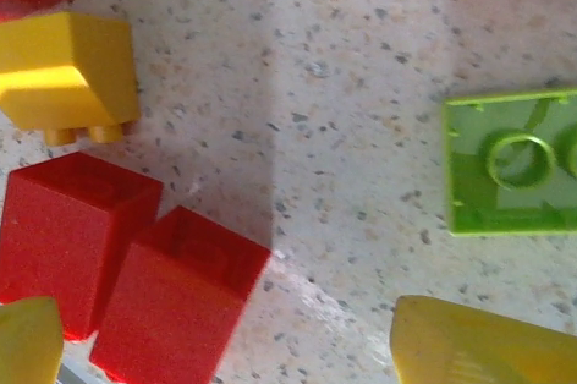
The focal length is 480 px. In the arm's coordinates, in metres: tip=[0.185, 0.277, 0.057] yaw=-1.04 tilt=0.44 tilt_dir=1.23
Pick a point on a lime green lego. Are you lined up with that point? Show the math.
Lime green lego: at (525, 153)
Going straight down, the gripper lands at: (255, 270)
Gap right in the picture ≈ 0.059 m
Gap up in the picture ≈ 0.030 m
Picture right, in the arm's axes = (cos(yaw), sin(yaw)) = (cos(-1.04), sin(-1.04)) = (0.506, -0.862)
Picture up, in the arm's axes = (-sin(yaw), cos(yaw)) = (0.862, 0.506)
Move = gap right * picture right + gap up * picture up = 0.059 * (0.506, -0.862) + 0.030 * (0.862, 0.506) = (0.056, -0.036) m
Goal = tip + move = (0.185, 0.277) + (0.056, -0.036) = (0.241, 0.241) m
Length of the move = sqrt(0.056^2 + (-0.036)^2) = 0.067 m
Lined up (within 0.02 m)? 0.067 >= 0.02, so no
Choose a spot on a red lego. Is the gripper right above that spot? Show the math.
Red lego: at (187, 278)
Going straight down, the gripper lands at: (255, 270)
Gap right in the picture ≈ -0.014 m
Gap up in the picture ≈ 0.000 m
Picture right, in the arm's axes = (cos(yaw), sin(yaw)) = (cos(-1.04), sin(-1.04)) = (0.506, -0.862)
Picture up, in the arm's axes = (-sin(yaw), cos(yaw)) = (0.862, 0.506)
Move = gap right * picture right + gap up * picture up = -0.014 * (0.506, -0.862) + 0.000 * (0.862, 0.506) = (-0.007, 0.012) m
Goal = tip + move = (0.185, 0.277) + (-0.007, 0.012) = (0.178, 0.289) m
Length of the move = sqrt((-0.007)^2 + 0.012^2) = 0.014 m
Lined up (within 0.02 m)? 0.014 < 0.02, so yes
